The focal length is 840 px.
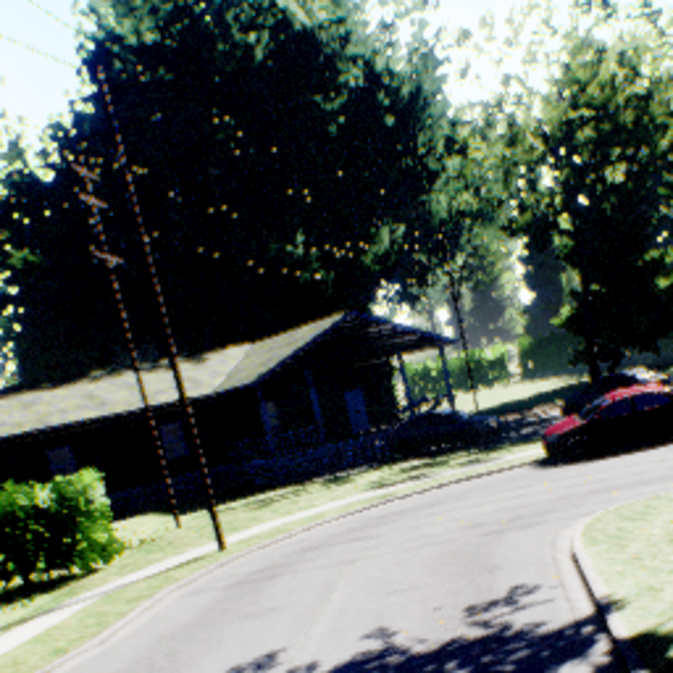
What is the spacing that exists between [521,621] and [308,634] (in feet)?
11.5

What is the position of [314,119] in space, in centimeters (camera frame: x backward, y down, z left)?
(-5736, -1271, 107)

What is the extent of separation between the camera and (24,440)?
120 ft

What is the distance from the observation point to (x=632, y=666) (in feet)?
26.9

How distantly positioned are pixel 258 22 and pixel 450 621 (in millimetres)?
48686

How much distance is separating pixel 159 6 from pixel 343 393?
24.7 metres

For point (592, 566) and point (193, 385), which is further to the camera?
point (193, 385)

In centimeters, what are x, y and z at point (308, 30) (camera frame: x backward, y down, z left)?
(-5924, -1831, 135)

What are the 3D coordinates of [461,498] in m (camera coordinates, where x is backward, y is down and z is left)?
(-22.17, 4.43, -3.39)

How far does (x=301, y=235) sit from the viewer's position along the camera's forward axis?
186 ft

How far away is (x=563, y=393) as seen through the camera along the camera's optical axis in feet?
180

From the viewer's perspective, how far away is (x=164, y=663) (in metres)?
12.7

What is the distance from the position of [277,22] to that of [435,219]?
59.0ft

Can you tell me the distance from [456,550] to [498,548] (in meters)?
0.96

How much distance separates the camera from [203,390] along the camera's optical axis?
1578 inches

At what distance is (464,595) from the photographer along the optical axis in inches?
504

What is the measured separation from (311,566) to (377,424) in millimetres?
27764

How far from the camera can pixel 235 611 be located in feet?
49.9

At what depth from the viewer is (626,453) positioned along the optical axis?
23562mm
